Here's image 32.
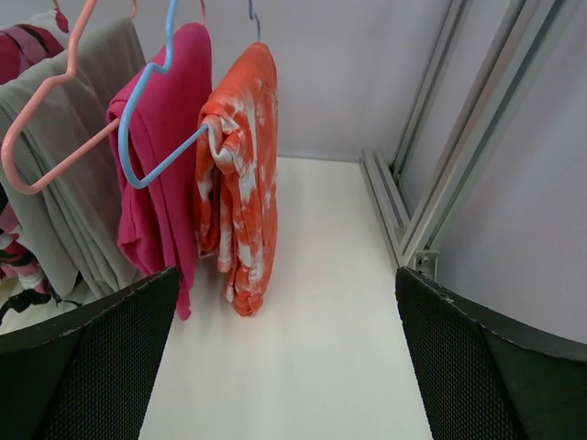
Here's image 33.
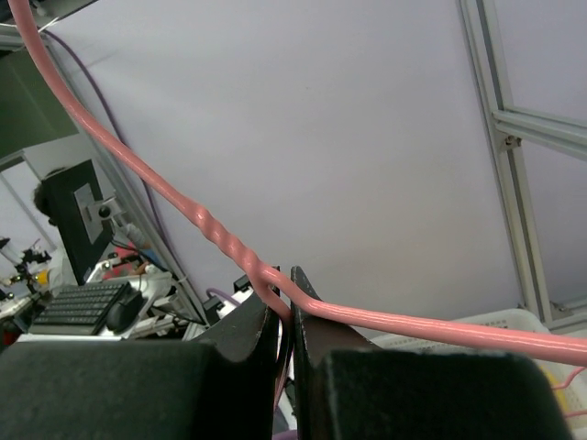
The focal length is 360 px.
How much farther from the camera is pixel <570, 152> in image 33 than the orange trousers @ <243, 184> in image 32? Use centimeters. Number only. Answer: 9.1
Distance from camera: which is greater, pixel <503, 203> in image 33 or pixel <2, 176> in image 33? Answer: pixel <2, 176> in image 33
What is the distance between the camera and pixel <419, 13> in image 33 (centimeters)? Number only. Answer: 62.7
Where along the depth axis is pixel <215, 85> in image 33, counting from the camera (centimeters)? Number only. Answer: 69.7
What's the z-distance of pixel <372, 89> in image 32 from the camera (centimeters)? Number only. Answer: 71.2
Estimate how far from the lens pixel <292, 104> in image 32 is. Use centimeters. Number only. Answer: 72.8
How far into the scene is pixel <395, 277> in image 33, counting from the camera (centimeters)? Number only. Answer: 83.7
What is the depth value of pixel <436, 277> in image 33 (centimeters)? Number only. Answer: 83.0
